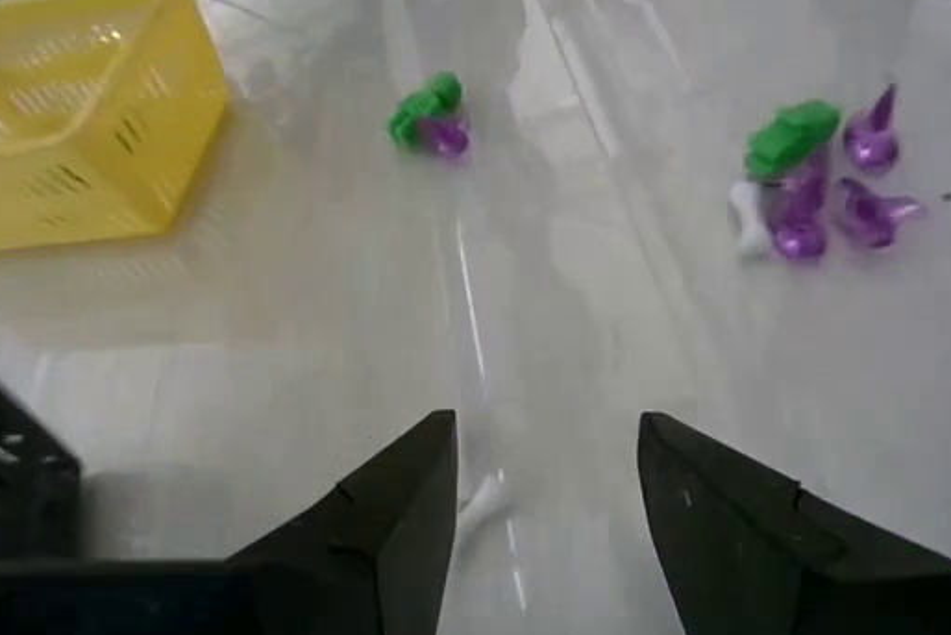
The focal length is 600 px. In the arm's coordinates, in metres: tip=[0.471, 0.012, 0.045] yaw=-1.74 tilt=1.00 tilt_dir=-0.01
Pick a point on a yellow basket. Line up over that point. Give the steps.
Yellow basket: at (65, 87)
Where the gripper would land: (583, 517)
Offset right in the picture ≈ -0.229 m
Offset up in the picture ≈ 0.219 m
Picture right, in the arm's axes = (cos(yaw), sin(yaw)) = (cos(-1.74), sin(-1.74)) = (-0.168, -0.986)
Picture up, in the arm's axes = (-sin(yaw), cos(yaw)) = (0.986, -0.168)
Move = offset right · picture right + offset up · picture up = -0.229 · (-0.168, -0.986) + 0.219 · (0.986, -0.168) = (0.254, 0.189) m
New position = tip + move = (0.471, 0.012) + (0.254, 0.189) = (0.725, 0.201) m
Length of the move = √(0.254² + 0.189²) = 0.317 m
Lined up before moving (within 0.02 m)? 0.317 ≥ 0.02, so no
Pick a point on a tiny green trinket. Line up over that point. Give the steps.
Tiny green trinket: at (805, 124)
Where the gripper would land: (583, 517)
Offset right in the picture ≈ 0.078 m
Offset up in the picture ≈ 0.104 m
Picture right, in the arm's axes = (cos(yaw), sin(yaw)) = (cos(-1.74), sin(-1.74)) = (-0.168, -0.986)
Picture up, in the arm's axes = (-sin(yaw), cos(yaw)) = (0.986, -0.168)
Move = offset right · picture right + offset up · picture up = 0.078 · (-0.168, -0.986) + 0.104 · (0.986, -0.168) = (0.089, -0.094) m
New position = tip + move = (0.471, 0.012) + (0.089, -0.094) = (0.560, -0.082) m
Length of the move = √(0.089² + (-0.094)²) = 0.129 m
Lined up before moving (within 0.02 m)? 0.129 ≥ 0.02, so no
